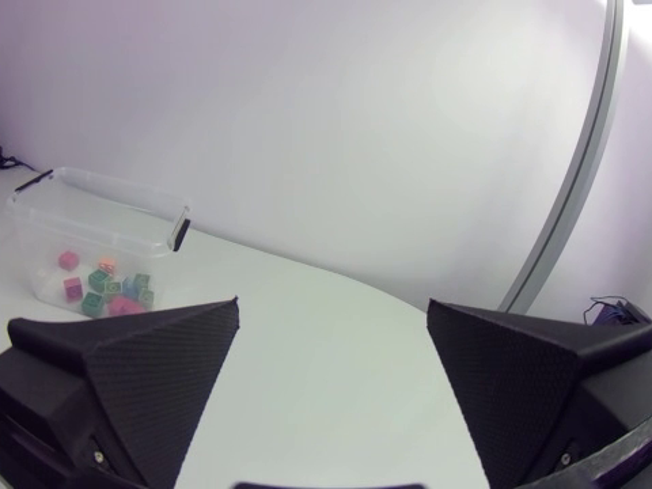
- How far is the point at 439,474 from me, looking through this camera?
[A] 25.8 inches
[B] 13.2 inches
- [B]
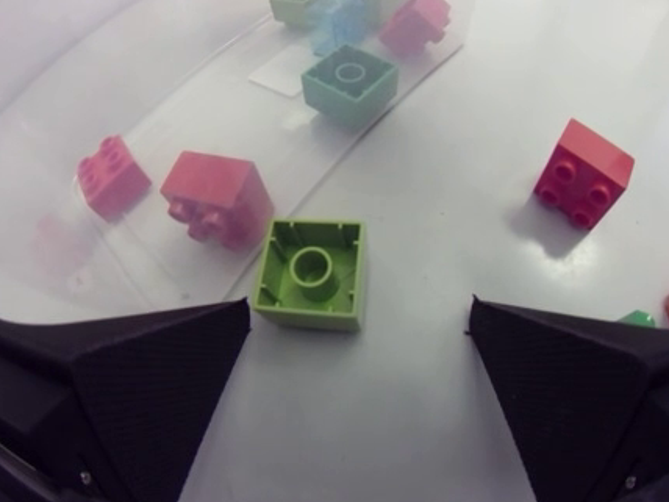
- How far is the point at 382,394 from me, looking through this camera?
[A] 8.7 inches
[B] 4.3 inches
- [B]
